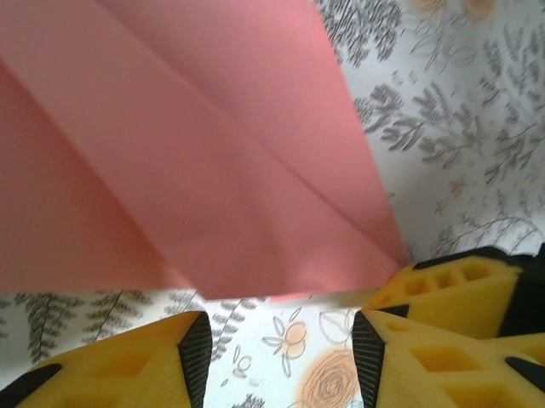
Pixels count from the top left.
If the end effector travels 5 centimetres straight along where it's pointed, does it stop short of the paper plane at column 214, row 170? -> no
Lining up with the paper plane at column 214, row 170 — what's the left/right and up/down move for the gripper (centimetres)? -> 2.1 to the left, 3.7 up
